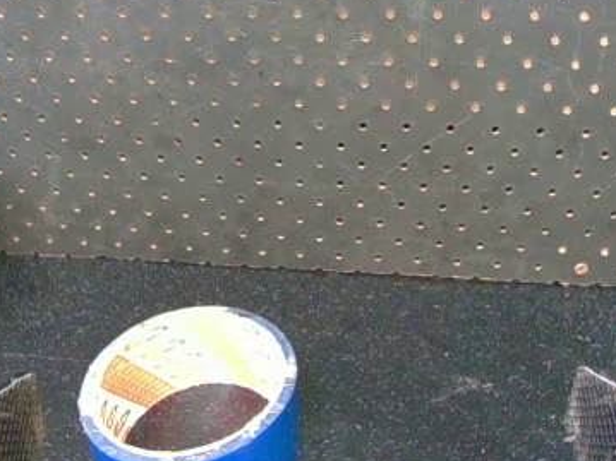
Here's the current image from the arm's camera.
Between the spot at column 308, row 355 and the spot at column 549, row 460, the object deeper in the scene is the spot at column 308, row 355.
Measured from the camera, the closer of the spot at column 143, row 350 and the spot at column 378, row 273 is the spot at column 143, row 350.
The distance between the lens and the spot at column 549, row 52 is 30 centimeters.
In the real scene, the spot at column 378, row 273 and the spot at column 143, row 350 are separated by 17 centimeters, point to point.
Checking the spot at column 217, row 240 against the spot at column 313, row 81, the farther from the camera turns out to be the spot at column 217, row 240.
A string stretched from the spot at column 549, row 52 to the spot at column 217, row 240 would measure 23 centimeters.
